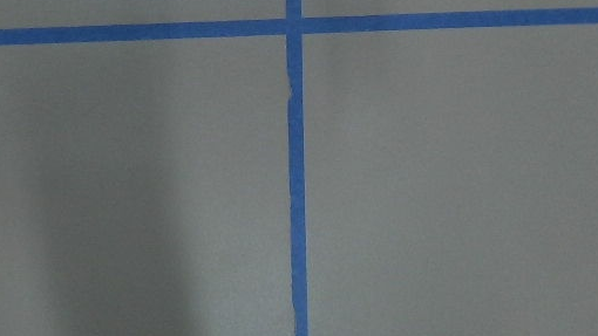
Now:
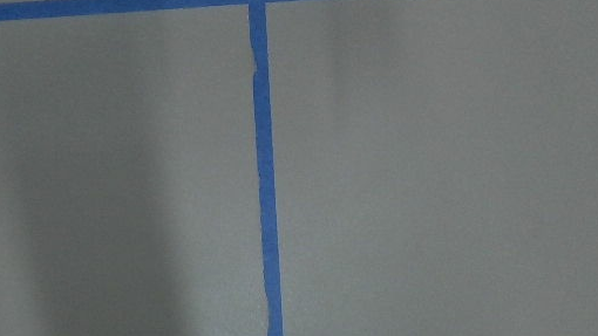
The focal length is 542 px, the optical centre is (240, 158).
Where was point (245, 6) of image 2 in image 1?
[283, 36]
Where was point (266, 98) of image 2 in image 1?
[300, 122]
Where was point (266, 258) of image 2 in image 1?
[294, 272]
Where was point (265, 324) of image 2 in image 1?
[291, 335]
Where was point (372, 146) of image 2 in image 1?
[397, 170]
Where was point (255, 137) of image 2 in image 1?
[287, 158]
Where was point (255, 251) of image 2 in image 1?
[284, 265]
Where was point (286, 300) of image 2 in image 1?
[312, 312]
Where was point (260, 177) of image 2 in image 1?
[292, 195]
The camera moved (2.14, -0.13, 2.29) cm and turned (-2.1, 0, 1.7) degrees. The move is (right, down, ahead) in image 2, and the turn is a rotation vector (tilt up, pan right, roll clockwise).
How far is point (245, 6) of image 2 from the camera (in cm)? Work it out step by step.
Same point in image 1: (283, 36)
Lens distortion: small
With the camera's turn undone = (283, 36) rotated by (2.1, 0, -1.7) degrees = (279, 14)
Parallax in x = 279 - 245 = 34 px
Pixels from centre = 279 - 240 = 39 px
Depth = (focal length * move right - pixels from centre * move ahead) / parallax = (542 * 2.14 - 39 * 2.29) / 34 = (1159.88 - 89.31) / 34 = 1070.57 / 34 = 31.5 cm
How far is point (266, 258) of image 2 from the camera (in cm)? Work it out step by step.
Same point in image 1: (294, 272)
Lens distortion: small
With the camera's turn undone = (294, 272) rotated by (2.1, 0, -1.7) degrees = (297, 250)
Parallax in x = 297 - 266 = 31 px
Pixels from centre = 297 - 240 = 57 px
Depth = (focal length * move right - pixels from centre * move ahead) / parallax = (542 * 2.14 - 57 * 2.29) / 31 = (1159.88 - 130.53) / 31 = 1029.35 / 31 = 33.2 cm
